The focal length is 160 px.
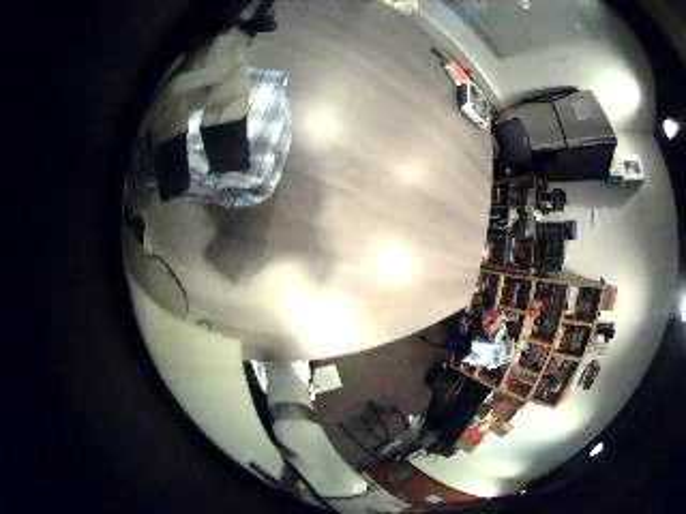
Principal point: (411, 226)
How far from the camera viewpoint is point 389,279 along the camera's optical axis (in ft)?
1.021

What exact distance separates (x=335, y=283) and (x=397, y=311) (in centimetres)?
15.4

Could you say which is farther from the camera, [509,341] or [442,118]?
[509,341]

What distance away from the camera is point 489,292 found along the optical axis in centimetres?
196.2

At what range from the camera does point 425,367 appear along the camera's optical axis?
5.004 ft

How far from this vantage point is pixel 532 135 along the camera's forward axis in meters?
1.265

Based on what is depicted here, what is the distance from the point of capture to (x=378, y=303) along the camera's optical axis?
0.295 m

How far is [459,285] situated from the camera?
1.553 feet

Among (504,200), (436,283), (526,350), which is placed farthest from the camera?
(504,200)

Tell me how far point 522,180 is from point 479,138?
5.214 ft

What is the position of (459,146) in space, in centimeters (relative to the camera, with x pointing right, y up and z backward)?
(15.6, 25.6, -47.3)

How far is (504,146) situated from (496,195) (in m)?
0.986

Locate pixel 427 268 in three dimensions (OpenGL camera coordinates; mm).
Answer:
(40, -103, -380)

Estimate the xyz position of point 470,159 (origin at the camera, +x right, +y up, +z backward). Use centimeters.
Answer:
(20.5, 23.1, -51.2)

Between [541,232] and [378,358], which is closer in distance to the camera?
[378,358]

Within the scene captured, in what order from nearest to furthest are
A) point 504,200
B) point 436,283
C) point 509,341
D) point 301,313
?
point 301,313
point 436,283
point 509,341
point 504,200

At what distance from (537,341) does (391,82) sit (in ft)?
7.386

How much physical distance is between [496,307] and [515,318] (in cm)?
26.8

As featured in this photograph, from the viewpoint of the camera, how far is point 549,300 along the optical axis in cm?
132.2

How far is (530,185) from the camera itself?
181.0 centimetres

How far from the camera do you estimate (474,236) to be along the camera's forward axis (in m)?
0.523

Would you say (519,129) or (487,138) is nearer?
(487,138)

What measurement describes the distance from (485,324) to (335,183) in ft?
4.956
